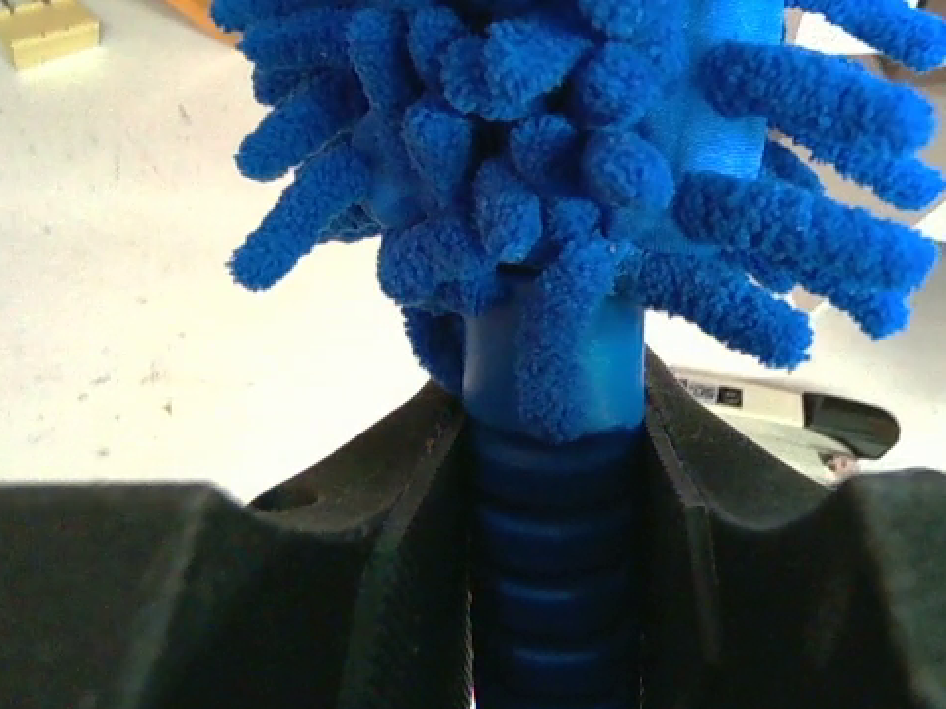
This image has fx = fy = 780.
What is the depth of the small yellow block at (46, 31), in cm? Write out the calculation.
Actual size ≈ 3.4 cm
Opposite edges: (38, 3), (54, 58)
Size in pixels = √((54 - 38)² + (58 - 3)²) = 57 px
Depth = focal length × actual size / size in pixels = 780 × 3.4 / 57 = 46.5 cm
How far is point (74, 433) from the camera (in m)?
0.370
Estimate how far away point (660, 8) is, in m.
0.078
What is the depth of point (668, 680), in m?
0.083
